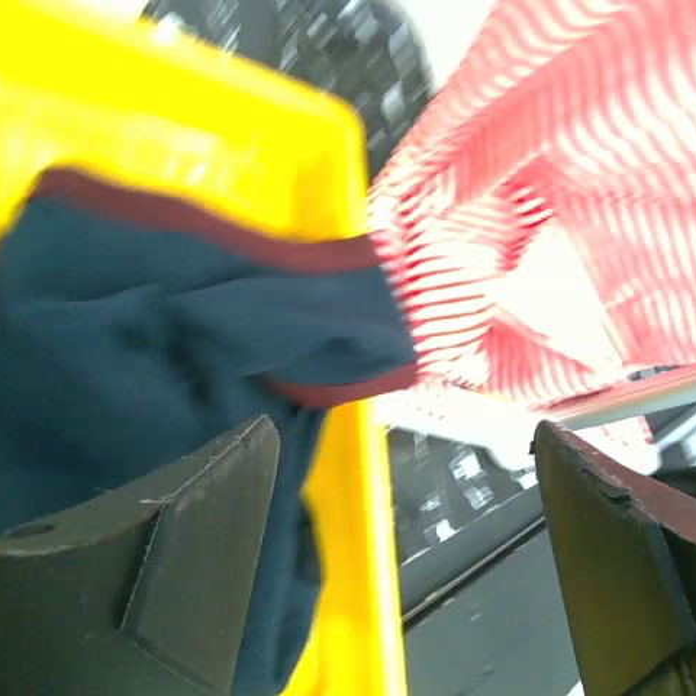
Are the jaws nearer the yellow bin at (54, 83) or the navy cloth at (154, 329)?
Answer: the navy cloth
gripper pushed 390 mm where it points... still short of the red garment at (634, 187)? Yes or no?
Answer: no
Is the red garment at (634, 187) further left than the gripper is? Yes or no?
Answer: no
